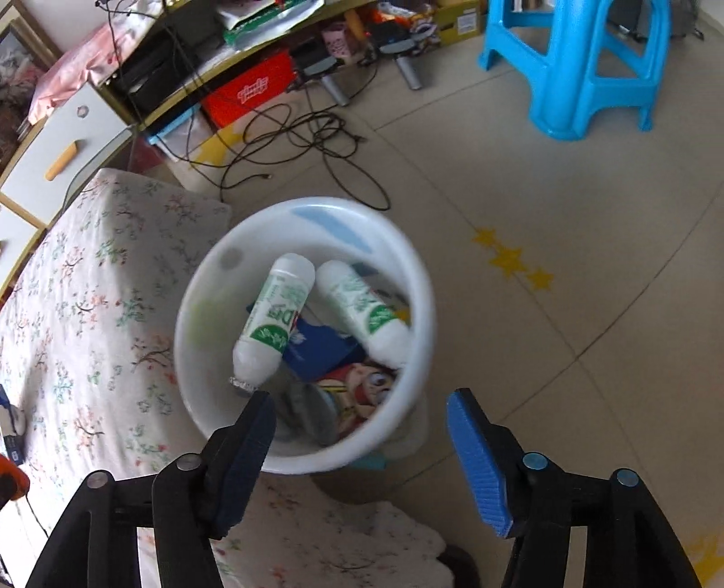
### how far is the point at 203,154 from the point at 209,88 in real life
0.170 metres

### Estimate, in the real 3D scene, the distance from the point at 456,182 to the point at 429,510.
0.484 metres

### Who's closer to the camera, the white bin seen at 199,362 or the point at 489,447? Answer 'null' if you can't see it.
the point at 489,447

